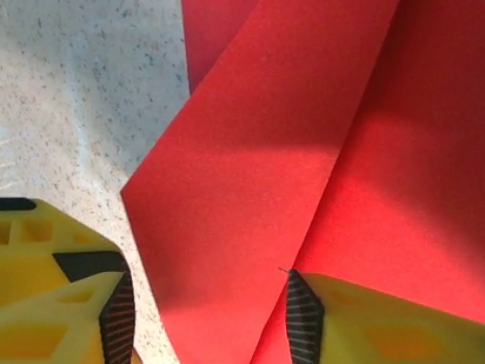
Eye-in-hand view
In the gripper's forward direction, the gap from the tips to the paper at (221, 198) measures 3.3 centimetres.
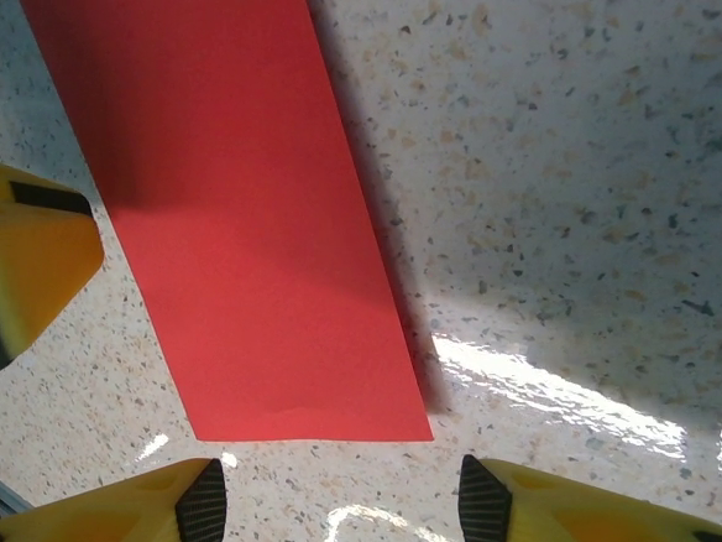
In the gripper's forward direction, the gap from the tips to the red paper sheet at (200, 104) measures 8.1 centimetres.
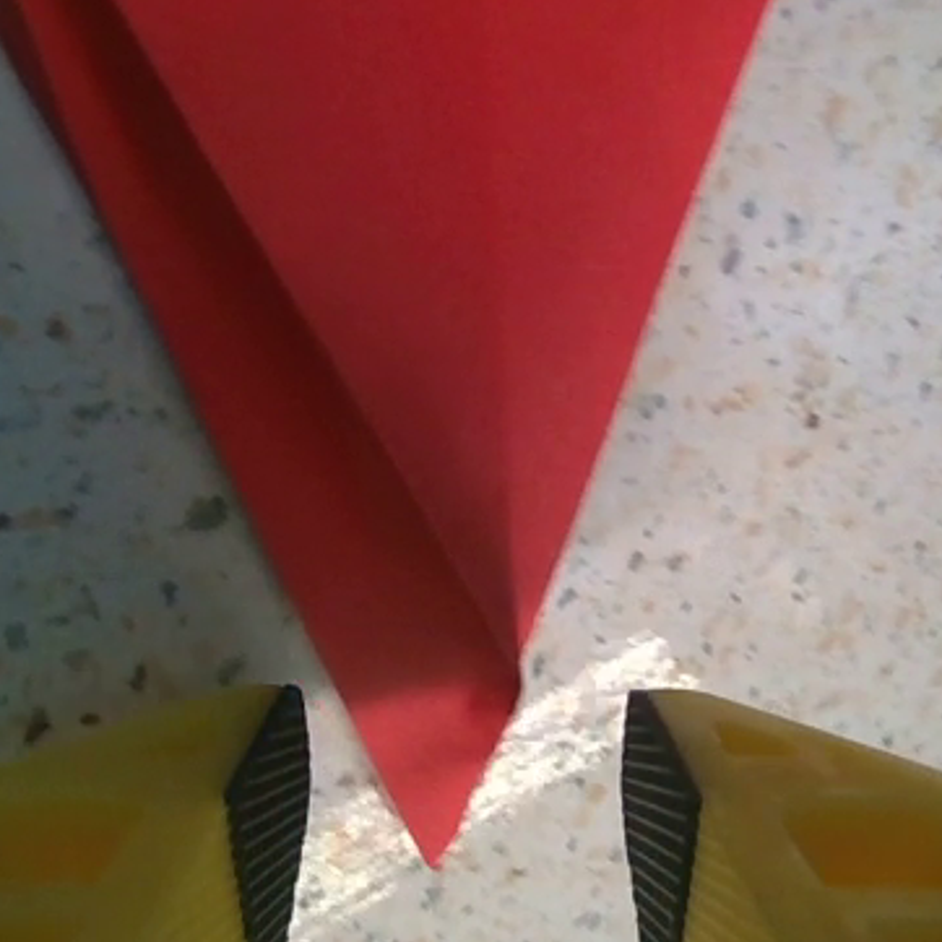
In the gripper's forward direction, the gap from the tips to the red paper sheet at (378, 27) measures 2.1 centimetres.
